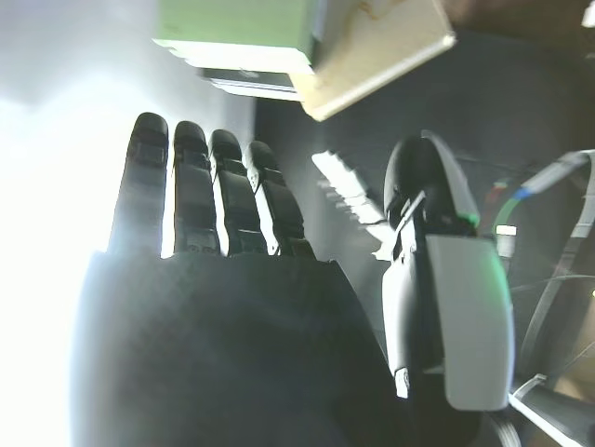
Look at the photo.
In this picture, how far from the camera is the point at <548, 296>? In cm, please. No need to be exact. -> 81
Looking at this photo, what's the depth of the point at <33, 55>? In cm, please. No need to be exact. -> 35
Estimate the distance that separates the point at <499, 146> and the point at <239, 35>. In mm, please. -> 711
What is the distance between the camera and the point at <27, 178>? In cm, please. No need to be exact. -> 38
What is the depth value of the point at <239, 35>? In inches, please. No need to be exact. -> 12
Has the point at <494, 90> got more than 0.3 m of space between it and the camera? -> Yep.
